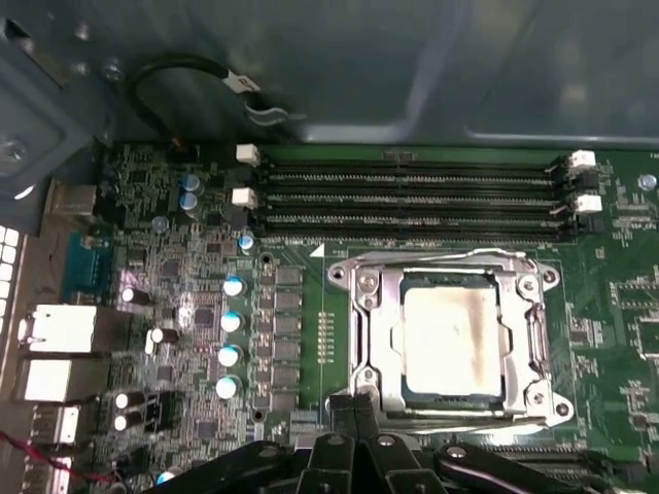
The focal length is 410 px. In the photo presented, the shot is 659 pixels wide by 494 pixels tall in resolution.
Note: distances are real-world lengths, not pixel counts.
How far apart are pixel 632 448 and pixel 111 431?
21.3 cm

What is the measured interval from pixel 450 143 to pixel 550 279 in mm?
77

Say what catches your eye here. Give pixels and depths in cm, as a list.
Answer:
- green circuit board [310, 309]: 17.8 cm
- metal-framed socket [450, 334]: 16.8 cm

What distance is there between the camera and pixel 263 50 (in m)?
0.141

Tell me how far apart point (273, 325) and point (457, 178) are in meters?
0.108

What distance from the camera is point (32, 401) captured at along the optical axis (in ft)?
0.477

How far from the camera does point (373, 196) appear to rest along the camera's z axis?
18.8cm

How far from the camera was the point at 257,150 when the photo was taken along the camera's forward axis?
179 mm

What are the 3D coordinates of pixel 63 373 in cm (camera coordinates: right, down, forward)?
(-9.5, 4.4, 14.5)

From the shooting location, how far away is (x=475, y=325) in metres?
0.169

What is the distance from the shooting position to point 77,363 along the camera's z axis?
150 mm

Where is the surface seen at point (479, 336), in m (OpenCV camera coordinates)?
(0.063, 0.035, 0.168)

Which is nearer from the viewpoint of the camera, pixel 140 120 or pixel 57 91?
pixel 57 91

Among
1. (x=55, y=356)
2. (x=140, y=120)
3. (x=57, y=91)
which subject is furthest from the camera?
(x=140, y=120)

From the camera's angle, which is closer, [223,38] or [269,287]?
[223,38]

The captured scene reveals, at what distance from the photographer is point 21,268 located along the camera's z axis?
0.146m

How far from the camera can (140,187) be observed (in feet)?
0.623
